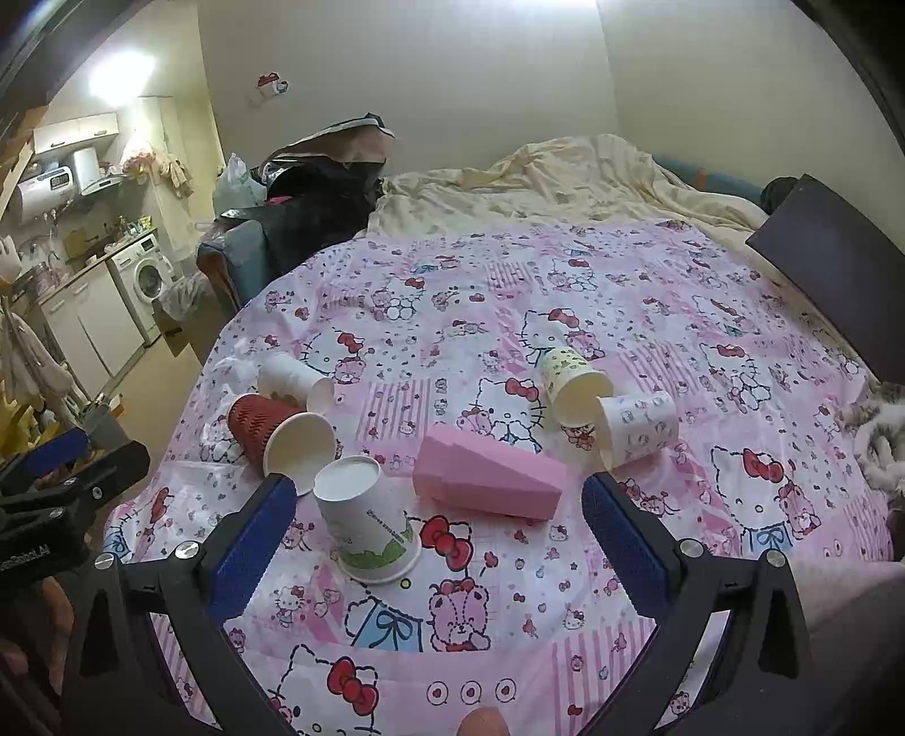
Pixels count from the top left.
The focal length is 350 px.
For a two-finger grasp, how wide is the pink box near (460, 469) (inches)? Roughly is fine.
2 inches.
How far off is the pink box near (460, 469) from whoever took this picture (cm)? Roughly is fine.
27 centimetres.
